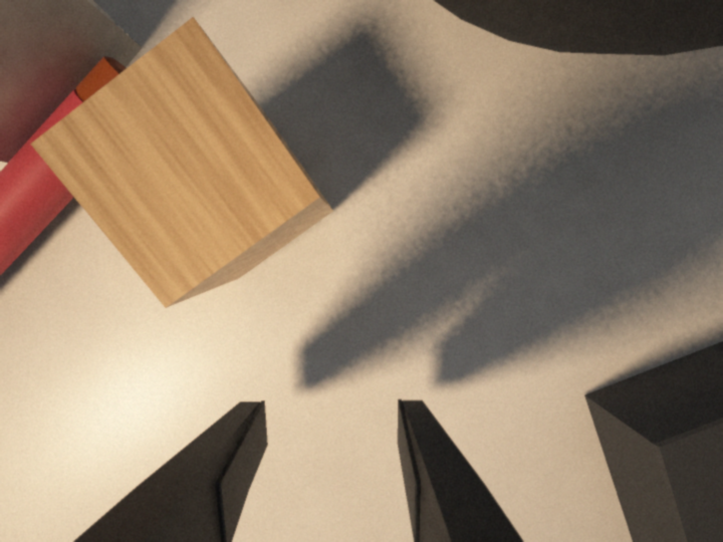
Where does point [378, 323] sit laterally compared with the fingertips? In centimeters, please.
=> Estimate: 1.6 centimeters right.
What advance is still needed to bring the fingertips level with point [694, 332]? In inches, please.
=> Around 0.8 inches forward.
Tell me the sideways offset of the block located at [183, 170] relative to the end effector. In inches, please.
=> Probably 1.1 inches left.
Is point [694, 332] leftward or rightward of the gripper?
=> right
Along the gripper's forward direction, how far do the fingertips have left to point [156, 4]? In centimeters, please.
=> Roughly 2.0 centimeters.
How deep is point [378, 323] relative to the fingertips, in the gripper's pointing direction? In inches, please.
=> 0.7 inches forward.
